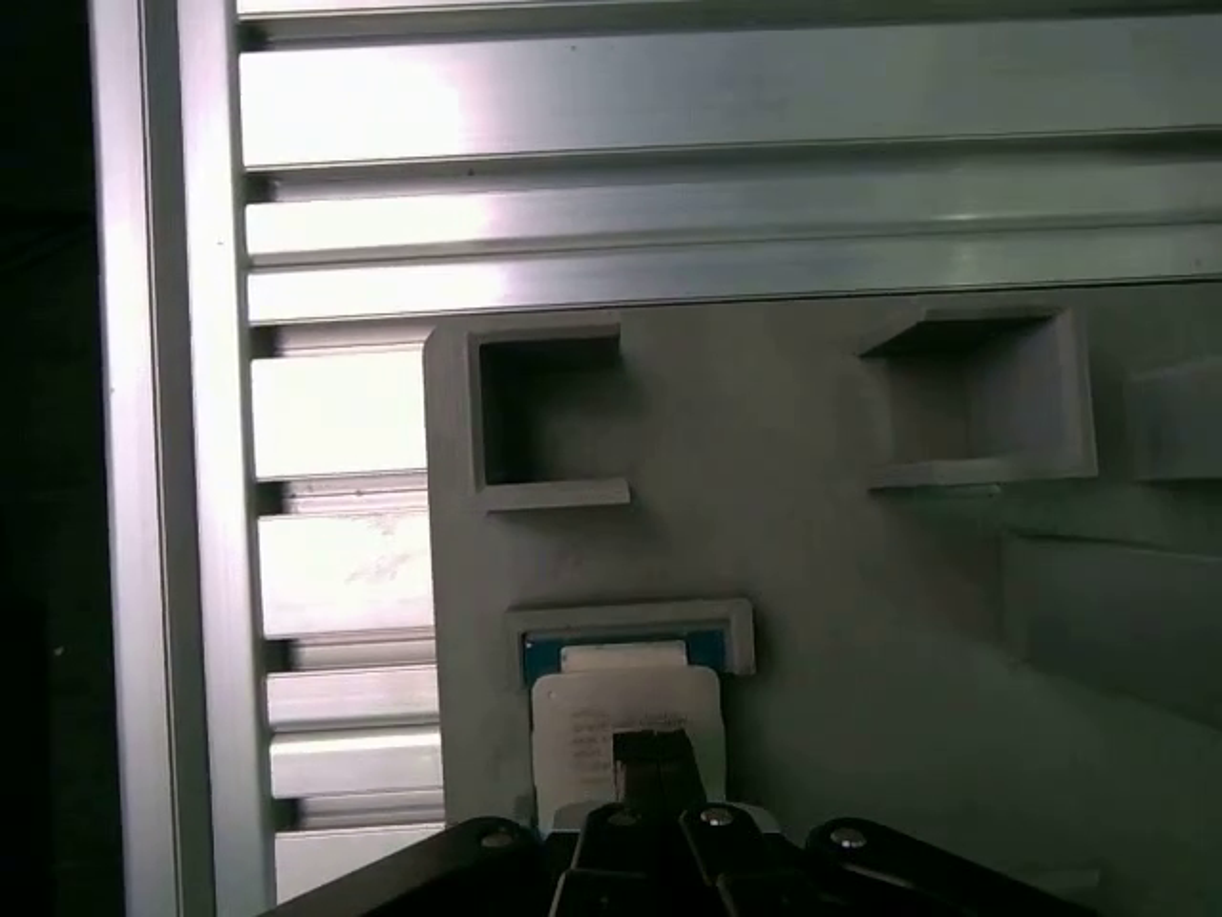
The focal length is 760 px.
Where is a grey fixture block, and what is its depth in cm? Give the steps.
Pixel: (986, 383)
Edges: (888, 400), (1090, 385)
Size in pixels = sqrt((1090 - 888)^2 + (400 - 385)^2) = 203 px
Actual size: about 4.7 cm
Depth = focal length * actual size / size in pixels = 760 * 4.7 / 203 = 17.6 cm
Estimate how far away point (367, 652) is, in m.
0.192
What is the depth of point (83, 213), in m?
1.008
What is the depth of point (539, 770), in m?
0.168
